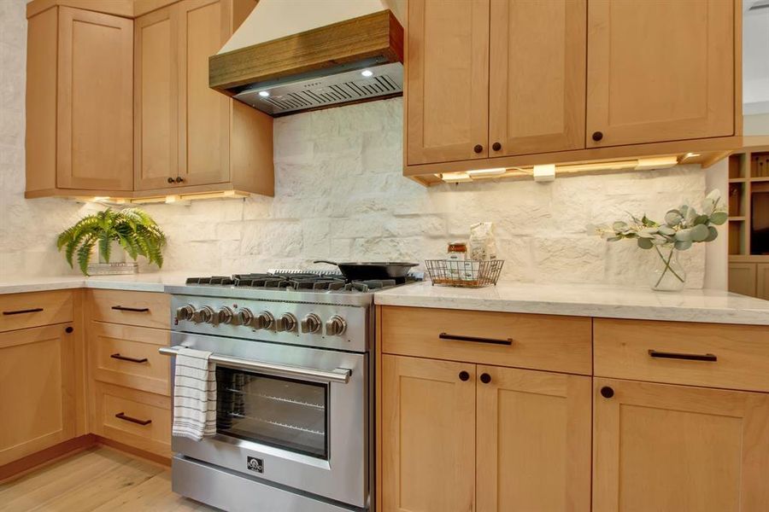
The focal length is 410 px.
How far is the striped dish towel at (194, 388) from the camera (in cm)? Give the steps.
Endpoints: (196, 349), (193, 440)
Physical size ≈ 36.3 cm
Size in the image = √((196 - 193)² + (440 - 349)²) = 91 px
Distance = focal length · physical size / size in the image = 410 · 36.3 / 91 = 163.5 cm
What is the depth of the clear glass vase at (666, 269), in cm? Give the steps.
Endpoints: (669, 248), (669, 291)
Physical size ≈ 15.7 cm
Size in the image = 291 - 248 = 43 px
Distance = focal length · physical size / size in the image = 410 · 15.7 / 43 = 149.7 cm
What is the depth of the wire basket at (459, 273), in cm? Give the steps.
Endpoints: (427, 272), (500, 273)
Physical size ≈ 29.1 cm
Size in the image = √((500 - 427)² + (273 - 272)²) = 73 px
Distance = focal length · physical size / size in the image = 410 · 29.1 / 73 = 163.4 cm
